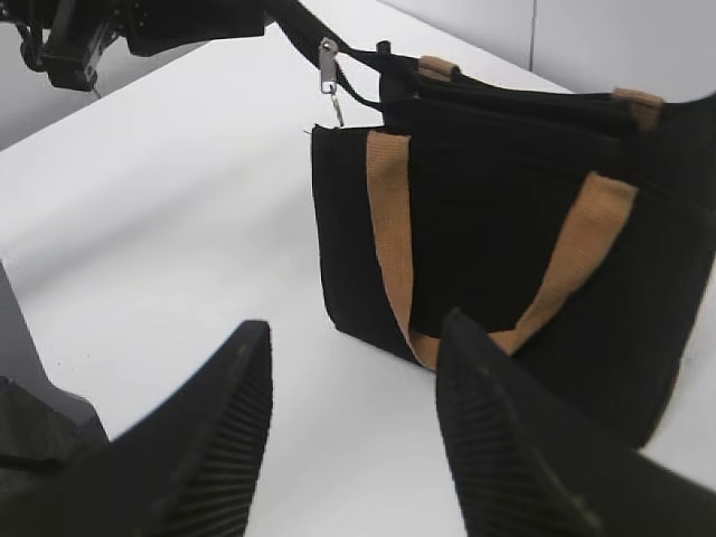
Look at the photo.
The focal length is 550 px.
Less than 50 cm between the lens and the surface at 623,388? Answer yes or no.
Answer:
yes
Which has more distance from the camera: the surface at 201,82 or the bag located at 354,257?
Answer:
the surface at 201,82
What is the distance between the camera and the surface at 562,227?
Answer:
27.9 cm
